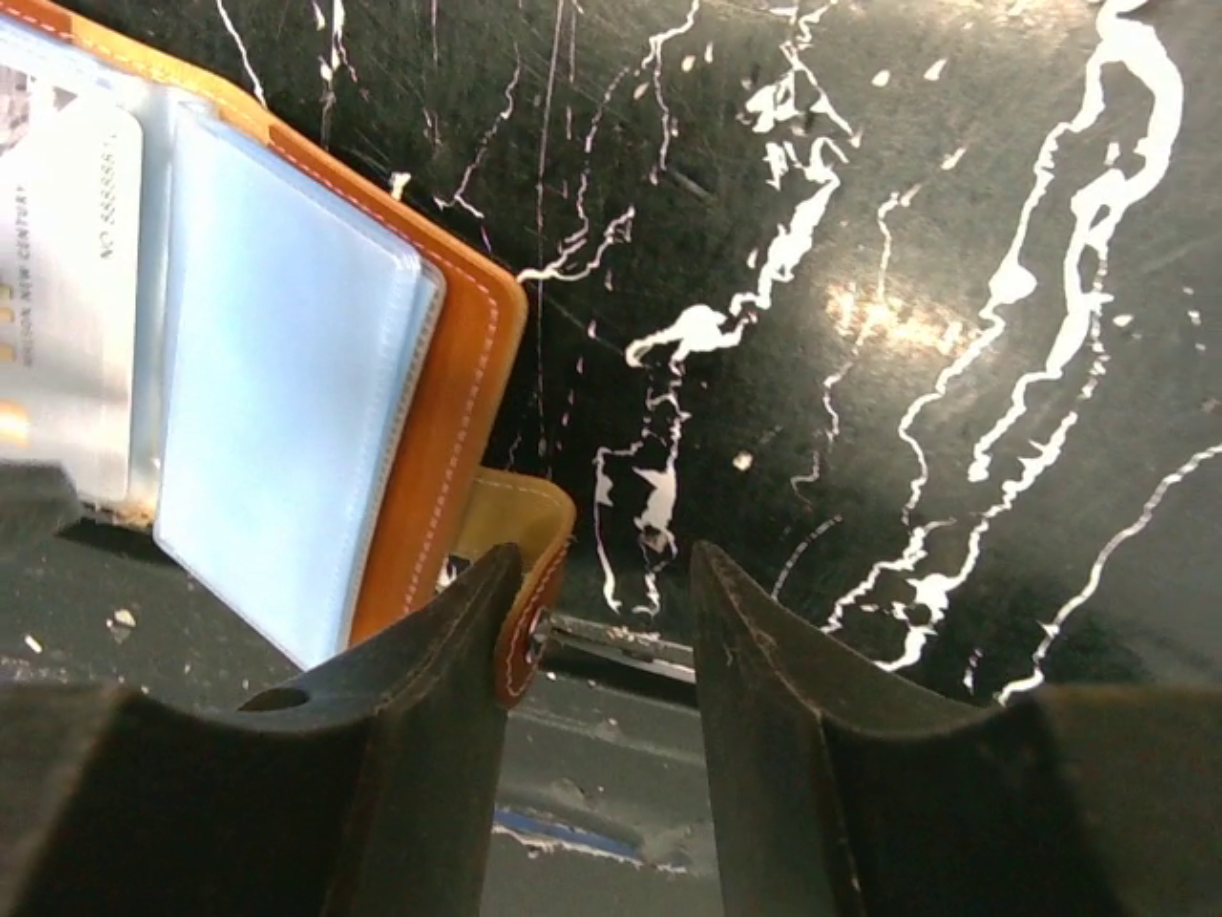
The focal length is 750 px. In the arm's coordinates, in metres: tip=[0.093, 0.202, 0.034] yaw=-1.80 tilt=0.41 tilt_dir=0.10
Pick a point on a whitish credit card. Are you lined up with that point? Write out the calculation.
Whitish credit card: at (69, 148)
Going straight down, the gripper lands at: (618, 511)
Offset right in the picture ≈ -0.097 m
Offset up in the picture ≈ 0.076 m
Picture right, in the arm's axes = (cos(yaw), sin(yaw)) = (cos(-1.80), sin(-1.80)) = (-0.227, -0.974)
Picture up, in the arm's axes = (-sin(yaw), cos(yaw)) = (0.974, -0.227)
Move = offset right · picture right + offset up · picture up = -0.097 · (-0.227, -0.974) + 0.076 · (0.974, -0.227) = (0.096, 0.077) m
New position = tip + move = (0.093, 0.202) + (0.096, 0.077) = (0.189, 0.279) m
Length of the move = √(0.096² + 0.077²) = 0.123 m
Lined up (within 0.02 m)? 0.123 ≥ 0.02, so no
